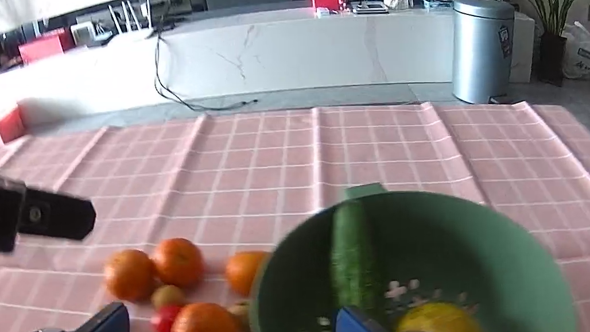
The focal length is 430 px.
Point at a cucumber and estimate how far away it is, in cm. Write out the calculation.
Position in the image: (353, 266)
Endpoints: (330, 268), (375, 258)
Span in the image = √((375 - 330)² + (268 - 258)²) = 46 px
True span ≈ 2.9 cm
Depth = focal length · true span / span in the image = 430 · 2.9 / 46 = 27.1 cm
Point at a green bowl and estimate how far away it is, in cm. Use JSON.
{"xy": [439, 248], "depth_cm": 29.7}
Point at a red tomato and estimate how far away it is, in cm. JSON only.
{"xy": [165, 315], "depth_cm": 32.0}
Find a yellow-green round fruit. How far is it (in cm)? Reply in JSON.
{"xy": [446, 320], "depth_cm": 22.3}
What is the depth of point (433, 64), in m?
1.59
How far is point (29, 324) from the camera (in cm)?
35.9
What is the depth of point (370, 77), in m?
1.67
